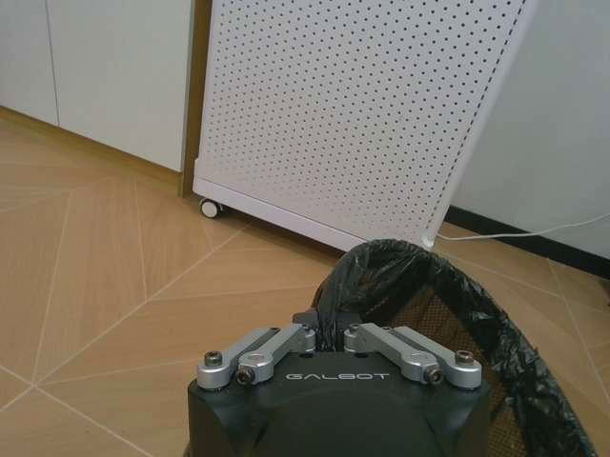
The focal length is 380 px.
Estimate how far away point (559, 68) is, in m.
0.964
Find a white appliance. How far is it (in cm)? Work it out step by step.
Position in the image: (346, 109)
Endpoints: (203, 124), (483, 124)
Size in pixels = 483 - 203 = 280 px
Real size ≈ 55.3 cm
Depth = focal length * real size / size in pixels = 380 * 55.3 / 280 = 75.0 cm
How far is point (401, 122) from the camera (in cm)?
66.4
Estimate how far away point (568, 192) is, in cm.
106.8
